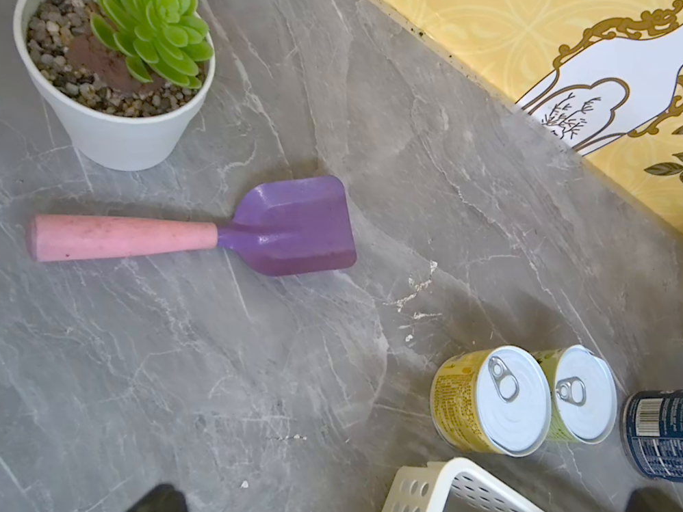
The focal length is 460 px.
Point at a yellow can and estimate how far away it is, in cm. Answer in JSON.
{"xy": [488, 386], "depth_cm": 34.1}
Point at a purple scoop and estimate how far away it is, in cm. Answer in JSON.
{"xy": [292, 235], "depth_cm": 34.6}
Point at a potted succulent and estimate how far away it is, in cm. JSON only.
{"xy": [114, 47], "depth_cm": 22.7}
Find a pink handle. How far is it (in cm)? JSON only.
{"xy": [63, 238], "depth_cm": 25.8}
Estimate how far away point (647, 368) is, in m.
0.534
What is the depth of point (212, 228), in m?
0.314
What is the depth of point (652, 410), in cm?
47.7
